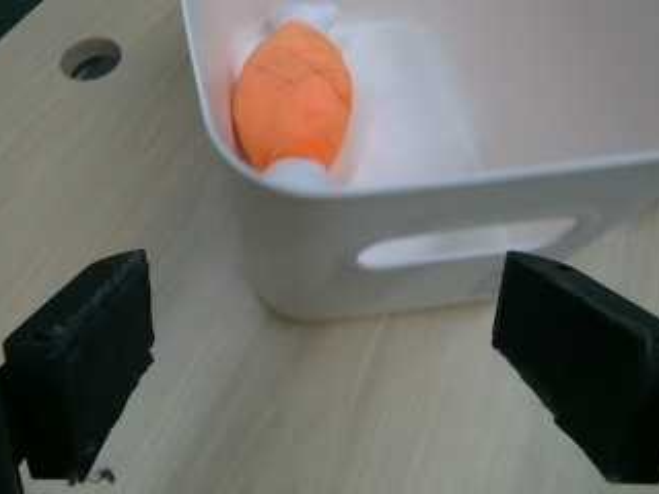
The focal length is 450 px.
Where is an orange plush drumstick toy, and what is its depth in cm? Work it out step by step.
Position in the image: (291, 95)
Endpoints: (233, 95), (351, 95)
Apparent size = 351 - 233 = 118 px
Real size ≈ 7.3 cm
Depth = focal length * real size / apparent size = 450 * 7.3 / 118 = 27.8 cm
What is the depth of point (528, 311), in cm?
8.7
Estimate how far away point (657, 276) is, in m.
0.267
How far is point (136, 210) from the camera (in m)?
0.295
